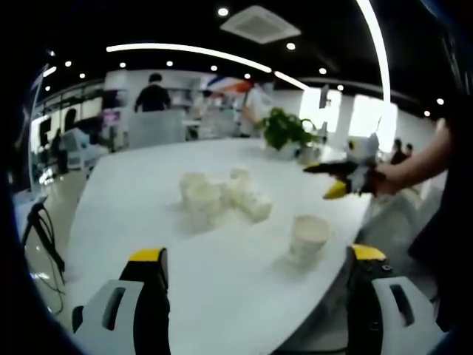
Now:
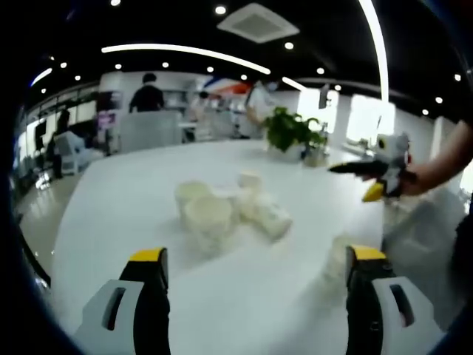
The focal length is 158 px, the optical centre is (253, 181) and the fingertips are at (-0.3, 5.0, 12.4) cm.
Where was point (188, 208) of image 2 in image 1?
[190, 192]
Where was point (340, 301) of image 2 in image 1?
[303, 270]
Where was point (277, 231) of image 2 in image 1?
[259, 214]
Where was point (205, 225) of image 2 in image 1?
[201, 203]
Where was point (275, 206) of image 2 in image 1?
[258, 193]
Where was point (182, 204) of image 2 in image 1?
[185, 187]
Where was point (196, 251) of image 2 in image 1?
[194, 227]
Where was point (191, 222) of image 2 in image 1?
[192, 203]
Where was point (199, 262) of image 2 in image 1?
[195, 234]
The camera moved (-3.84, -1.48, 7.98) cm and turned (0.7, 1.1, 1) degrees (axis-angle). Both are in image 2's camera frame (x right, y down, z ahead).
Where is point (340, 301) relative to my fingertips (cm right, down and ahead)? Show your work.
Same point in image 1: (303, 270)
Lens distortion: too large to triangulate
Depth ~ 16.3 cm
Right of the camera ~ 13.5 cm
Down from the camera ~ 18.5 cm
Offset = (right, down, depth) - fingertips = (13.5, 18.5, 16.3) - (-0.3, 5.0, 12.4) = (13.8, 13.5, 3.9) cm
If I closed now, would that point be between the fingertips? no
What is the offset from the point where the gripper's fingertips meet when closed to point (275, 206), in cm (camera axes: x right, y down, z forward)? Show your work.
Same point in image 1: (258, 193)
Lens distortion: small
Without the rotation = (258, 193) rotated by (-0.7, -1.1, -1) degrees = (255, 195)
Shift in x = 255 - 275 = -20 px
Pixels from centre = 255 - 253 = 2 px
Depth = (focal length * move right - pixels from centre * move ahead) / shift = (158 * (-3.84) - 2 * 7.98) / (-20) = (-606.72 - 15.96) / (-20) = -622.68 / (-20) = 31.1 cm
Right of the camera = (x - centre x) * depth / focal length = (275 - 253) * 31.1 / 158 = 4.3 cm
Down from the camera = (y - centre y) * depth / focal length = (206 - 181) * 31.1 / 158 = 4.9 cm
Offset = (right, down, depth) - fingertips = (4.3, 4.9, 31.1) - (-0.3, 5.0, 12.4) = (4.6, -0.1, 18.7) cm
If I closed now, would that point be between the fingertips? no
